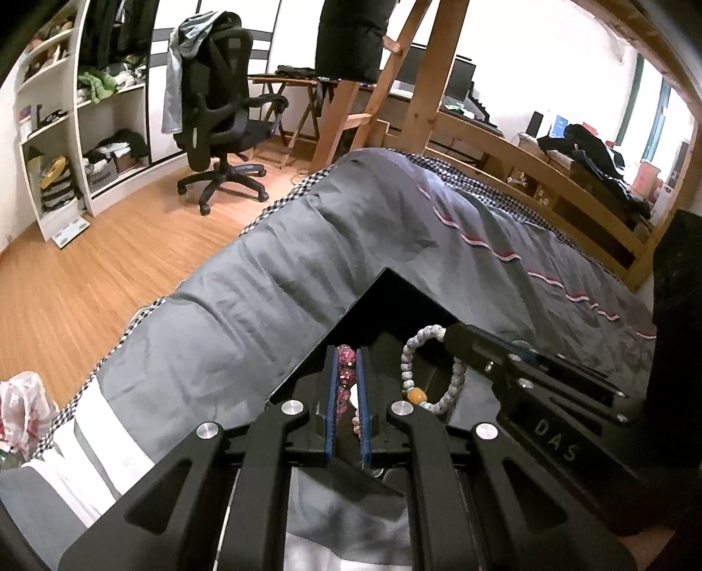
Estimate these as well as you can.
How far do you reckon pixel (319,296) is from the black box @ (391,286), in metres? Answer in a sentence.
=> The black box @ (391,286) lies at a distance from pixel (319,296) of about 0.072 m.
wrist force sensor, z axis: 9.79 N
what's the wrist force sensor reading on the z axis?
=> 9.79 N
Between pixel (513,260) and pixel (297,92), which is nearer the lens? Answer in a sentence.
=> Between pixel (297,92) and pixel (513,260), the lens is nearest to pixel (513,260).
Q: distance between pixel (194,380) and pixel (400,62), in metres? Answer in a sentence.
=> The 3D distance between pixel (194,380) and pixel (400,62) comes to 0.943 m.
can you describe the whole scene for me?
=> it's a bedroom seen from a gripper held over a bed with grey, white-striped bedding, where a black open box holds some beaded bracelets. behind the bed there's a wooden frame, a desk area with a monitor, and a black office chair with clothing draped over it. open shelves full of clothes and other items stand on the left over a wood-look floor.
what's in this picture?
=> a black gripper is reaching into a black box holding beaded bracelets, on a bed with grey bedding.
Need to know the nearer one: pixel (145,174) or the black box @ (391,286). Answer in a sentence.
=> Weighing pixel (145,174) against the black box @ (391,286) for camera distance, the nearer is the black box @ (391,286).
